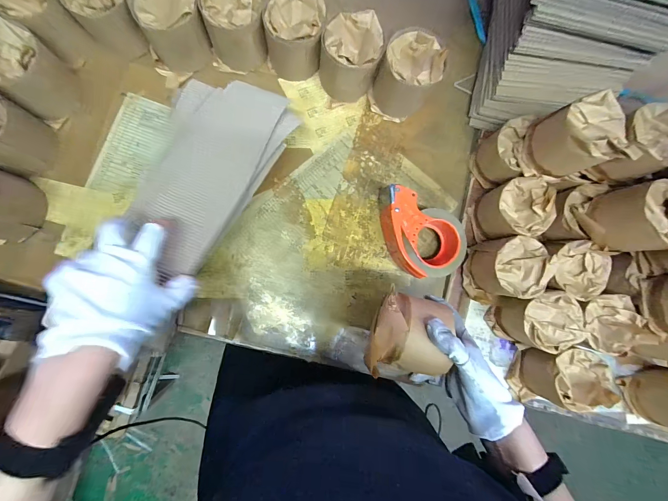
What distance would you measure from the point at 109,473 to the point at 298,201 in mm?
1454

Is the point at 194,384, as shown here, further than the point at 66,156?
Yes

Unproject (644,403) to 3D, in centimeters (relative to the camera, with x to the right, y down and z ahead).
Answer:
(57.7, 28.5, 59.4)

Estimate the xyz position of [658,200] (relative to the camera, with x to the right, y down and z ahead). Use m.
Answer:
(0.449, -0.069, 0.441)

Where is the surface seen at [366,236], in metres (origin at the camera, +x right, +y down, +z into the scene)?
(0.057, -0.025, 0.544)

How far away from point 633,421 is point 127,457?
1.611 meters

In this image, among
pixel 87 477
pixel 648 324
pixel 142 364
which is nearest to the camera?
pixel 648 324

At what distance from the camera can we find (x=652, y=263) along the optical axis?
50.3 centimetres

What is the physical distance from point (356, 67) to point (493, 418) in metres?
0.504

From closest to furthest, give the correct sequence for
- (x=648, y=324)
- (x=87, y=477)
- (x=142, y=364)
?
(x=648, y=324) < (x=142, y=364) < (x=87, y=477)

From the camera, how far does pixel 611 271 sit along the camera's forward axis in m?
0.510

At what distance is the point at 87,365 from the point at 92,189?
0.373 m

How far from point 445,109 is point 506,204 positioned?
0.760 ft

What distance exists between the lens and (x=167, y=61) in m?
0.511

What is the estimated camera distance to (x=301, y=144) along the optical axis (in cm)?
55.1

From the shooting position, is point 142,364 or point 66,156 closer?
point 66,156

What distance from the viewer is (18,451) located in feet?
0.767

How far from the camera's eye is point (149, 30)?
457 millimetres

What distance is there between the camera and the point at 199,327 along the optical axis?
504mm

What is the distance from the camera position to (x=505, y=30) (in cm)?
51.8

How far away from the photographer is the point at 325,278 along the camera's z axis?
0.533 meters

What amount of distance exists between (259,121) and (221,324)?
329 millimetres
